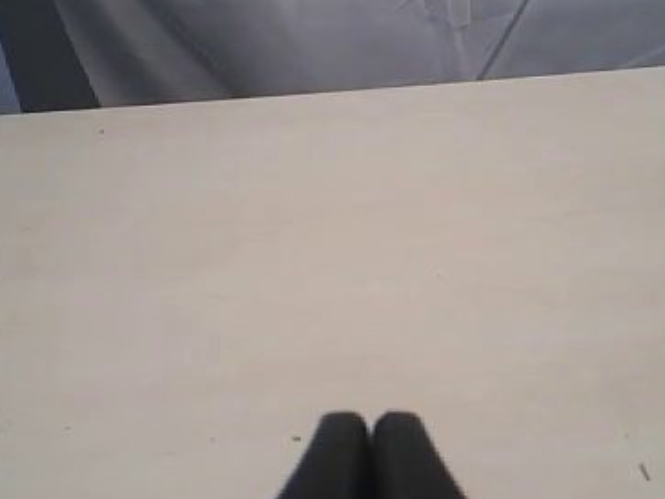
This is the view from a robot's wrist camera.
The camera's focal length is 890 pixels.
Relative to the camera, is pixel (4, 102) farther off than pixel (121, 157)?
yes
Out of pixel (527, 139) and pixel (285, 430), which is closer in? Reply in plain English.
Of pixel (527, 139) and pixel (285, 430), nearest the camera position is pixel (285, 430).
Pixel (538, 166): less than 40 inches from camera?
yes
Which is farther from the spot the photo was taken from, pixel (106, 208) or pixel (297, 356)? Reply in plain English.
Seen from the camera, of pixel (106, 208) and pixel (297, 356) the further one is pixel (106, 208).
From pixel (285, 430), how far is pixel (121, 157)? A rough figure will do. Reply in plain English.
The actual distance between pixel (285, 430) and pixel (121, 157) is close to 12 inches.
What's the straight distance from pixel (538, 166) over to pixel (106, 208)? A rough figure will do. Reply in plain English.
The distance from pixel (538, 166) to pixel (106, 208) is 11 inches.
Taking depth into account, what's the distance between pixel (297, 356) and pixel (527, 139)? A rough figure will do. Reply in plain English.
The distance of pixel (297, 356) from pixel (527, 139) is about 10 inches.
